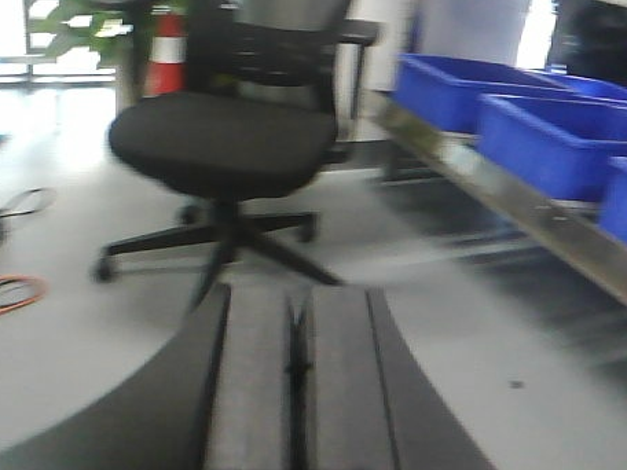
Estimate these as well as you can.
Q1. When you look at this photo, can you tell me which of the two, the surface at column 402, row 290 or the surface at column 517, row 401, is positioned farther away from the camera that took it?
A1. the surface at column 402, row 290

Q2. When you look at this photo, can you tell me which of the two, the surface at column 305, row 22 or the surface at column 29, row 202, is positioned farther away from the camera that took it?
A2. the surface at column 29, row 202

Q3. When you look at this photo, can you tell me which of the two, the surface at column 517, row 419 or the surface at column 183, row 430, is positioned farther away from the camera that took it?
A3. the surface at column 517, row 419

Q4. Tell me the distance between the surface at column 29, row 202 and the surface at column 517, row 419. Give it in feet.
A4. about 4.9 ft

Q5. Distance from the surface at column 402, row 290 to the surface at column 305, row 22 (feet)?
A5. about 2.5 ft

